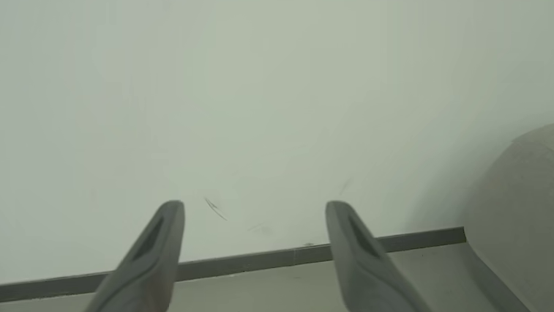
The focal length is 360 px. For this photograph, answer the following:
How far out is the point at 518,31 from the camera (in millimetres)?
594

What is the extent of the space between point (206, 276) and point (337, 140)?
1.244 ft

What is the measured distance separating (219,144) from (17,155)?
1.070 ft

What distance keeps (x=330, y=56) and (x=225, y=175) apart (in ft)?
0.883

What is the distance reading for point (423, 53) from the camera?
587 mm

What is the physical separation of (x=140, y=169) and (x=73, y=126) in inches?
4.89

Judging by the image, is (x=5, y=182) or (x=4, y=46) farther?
(x=5, y=182)

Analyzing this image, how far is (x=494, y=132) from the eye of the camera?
0.686m

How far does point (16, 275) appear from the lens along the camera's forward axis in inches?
26.12

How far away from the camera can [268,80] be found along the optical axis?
0.568m

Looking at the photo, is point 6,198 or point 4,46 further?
point 6,198

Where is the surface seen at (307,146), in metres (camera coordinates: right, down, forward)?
(0.054, -0.016, 0.636)

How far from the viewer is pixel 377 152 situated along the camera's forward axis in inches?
26.22

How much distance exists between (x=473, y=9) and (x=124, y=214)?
67.9 cm

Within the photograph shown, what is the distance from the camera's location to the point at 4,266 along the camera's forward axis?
2.131ft

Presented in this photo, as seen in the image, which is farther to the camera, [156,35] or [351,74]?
[351,74]

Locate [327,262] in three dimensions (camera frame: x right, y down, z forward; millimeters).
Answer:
(108, 226, 754)

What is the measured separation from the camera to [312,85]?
583mm

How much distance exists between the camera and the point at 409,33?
1.863 feet

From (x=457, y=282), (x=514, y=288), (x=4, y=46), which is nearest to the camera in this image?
(x=4, y=46)

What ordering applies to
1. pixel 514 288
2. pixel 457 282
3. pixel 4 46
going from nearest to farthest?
pixel 4 46
pixel 514 288
pixel 457 282

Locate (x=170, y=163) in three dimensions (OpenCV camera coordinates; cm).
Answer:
(-18.1, 1.4, 60.8)

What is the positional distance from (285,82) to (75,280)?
55.9 cm
